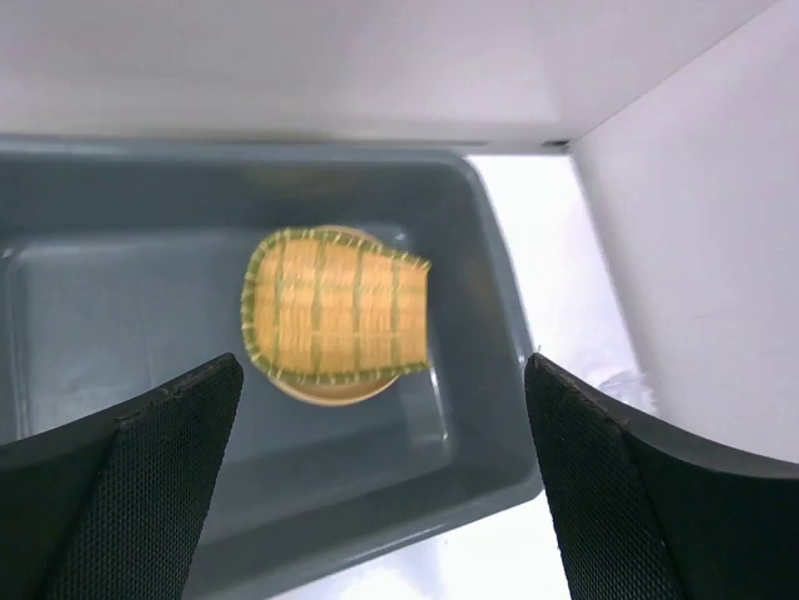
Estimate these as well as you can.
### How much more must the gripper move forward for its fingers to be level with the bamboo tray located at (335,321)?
About 25.6 centimetres

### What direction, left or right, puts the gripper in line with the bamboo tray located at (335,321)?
Left

